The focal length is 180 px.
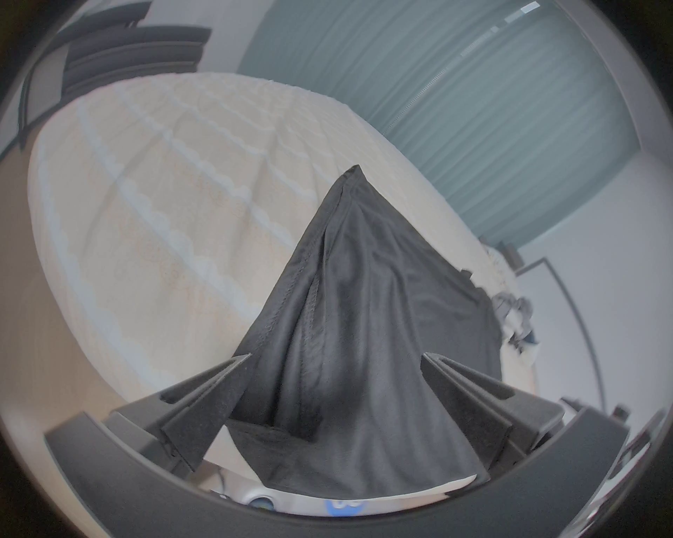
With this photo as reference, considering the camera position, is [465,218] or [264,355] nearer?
[264,355]

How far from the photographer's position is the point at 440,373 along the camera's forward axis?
0.069 m

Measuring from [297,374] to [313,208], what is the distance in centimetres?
17.6

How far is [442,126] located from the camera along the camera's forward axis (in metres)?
1.050

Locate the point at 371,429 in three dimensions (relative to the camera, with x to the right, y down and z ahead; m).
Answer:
(0.029, 0.132, 0.117)

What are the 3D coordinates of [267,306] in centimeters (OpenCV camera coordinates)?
(-5.2, 2.9, 13.2)

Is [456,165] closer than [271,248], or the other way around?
[271,248]

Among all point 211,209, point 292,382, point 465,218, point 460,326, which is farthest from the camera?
point 465,218

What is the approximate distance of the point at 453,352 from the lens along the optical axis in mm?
237

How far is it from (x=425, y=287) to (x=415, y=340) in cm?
10.3

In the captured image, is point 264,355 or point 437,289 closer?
point 264,355

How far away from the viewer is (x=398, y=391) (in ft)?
0.495

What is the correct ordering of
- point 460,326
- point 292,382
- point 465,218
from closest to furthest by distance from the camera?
point 292,382 < point 460,326 < point 465,218

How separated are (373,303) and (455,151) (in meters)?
1.630

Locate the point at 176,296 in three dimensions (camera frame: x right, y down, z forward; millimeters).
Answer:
(-107, 19, 97)

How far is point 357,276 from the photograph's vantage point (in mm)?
190

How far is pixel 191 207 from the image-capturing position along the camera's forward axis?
0.126 meters

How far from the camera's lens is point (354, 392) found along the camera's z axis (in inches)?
5.03

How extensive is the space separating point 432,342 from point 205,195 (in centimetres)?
31.0

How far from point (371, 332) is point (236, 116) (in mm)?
377

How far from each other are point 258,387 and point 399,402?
0.426 ft

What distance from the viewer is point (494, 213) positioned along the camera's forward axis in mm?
1288

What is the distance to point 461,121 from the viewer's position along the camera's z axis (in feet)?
3.153
